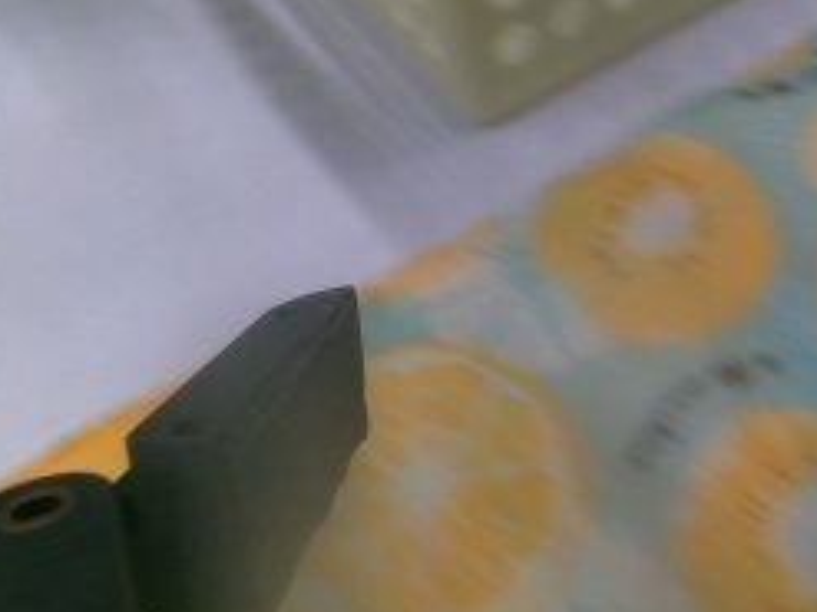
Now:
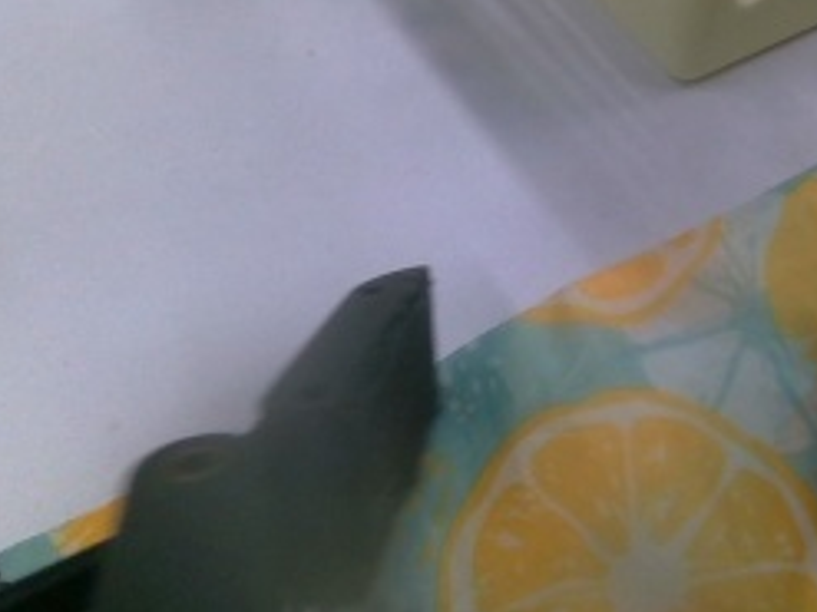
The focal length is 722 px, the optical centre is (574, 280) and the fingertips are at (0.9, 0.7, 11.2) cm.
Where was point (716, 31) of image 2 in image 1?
[496, 85]
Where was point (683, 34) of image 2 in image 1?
[472, 90]
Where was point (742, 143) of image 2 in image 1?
[530, 166]
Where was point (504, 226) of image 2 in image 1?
[344, 246]
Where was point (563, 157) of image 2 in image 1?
[393, 192]
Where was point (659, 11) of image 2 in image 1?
[453, 75]
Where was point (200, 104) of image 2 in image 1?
[115, 181]
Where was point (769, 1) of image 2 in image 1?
[538, 57]
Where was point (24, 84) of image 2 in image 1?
out of view
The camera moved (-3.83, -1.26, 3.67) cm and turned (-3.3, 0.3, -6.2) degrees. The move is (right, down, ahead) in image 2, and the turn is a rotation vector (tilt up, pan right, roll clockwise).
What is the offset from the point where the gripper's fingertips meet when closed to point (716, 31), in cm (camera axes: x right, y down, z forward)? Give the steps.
Same point in image 1: (496, 85)
Lens distortion: small
Without the rotation = (496, 85) rotated by (3.3, -0.3, 6.2) degrees = (515, 32)
Shift in x = 515 − 716 = -201 px
Pixels from centre = 515 − 574 = -59 px
Depth = (focal length × move right − pixels from centre × move ahead) ÷ shift = (722 × (-3.83) − (-59) × 3.67) ÷ (-201) = (-2765.26 − (-216.53)) ÷ (-201) = -2548.73 ÷ (-201) = 12.7 cm
Right of the camera = (x − centre x) × depth ÷ focal length = (716 − 574) × 12.7 ÷ 722 = 2.5 cm
Down from the camera = (y − centre y) × depth ÷ focal length = (31 − 280) × 12.7 ÷ 722 = -4.4 cm
From the fingertips = (right, down, depth) − fingertips = (2.5, -4.4, 12.7) − (0.9, 0.7, 11.2) = (1.6, -5.1, 1.5) cm
Between the fingers? no
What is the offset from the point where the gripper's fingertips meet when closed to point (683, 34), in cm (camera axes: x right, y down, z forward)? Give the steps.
Same point in image 1: (472, 90)
Lens distortion: small
Without the rotation = (472, 90) rotated by (3.3, -0.3, 6.2) degrees = (490, 34)
Shift in x = 490 − 683 = -193 px
Pixels from centre = 490 − 574 = -84 px
Depth = (focal length × move right − pixels from centre × move ahead) ÷ shift = (722 × (-3.83) − (-84) × 3.67) ÷ (-193) = (-2765.26 − (-308.28)) ÷ (-193) = -2456.98 ÷ (-193) = 12.7 cm
Right of the camera = (x − centre x) × depth ÷ focal length = (683 − 574) × 12.7 ÷ 722 = 1.9 cm
Down from the camera = (y − centre y) × depth ÷ focal length = (34 − 280) × 12.7 ÷ 722 = -4.3 cm
From the fingertips = (right, down, depth) − fingertips = (1.9, -4.3, 12.7) − (0.9, 0.7, 11.2) = (1.0, -5.0, 1.5) cm
Between the fingers? no
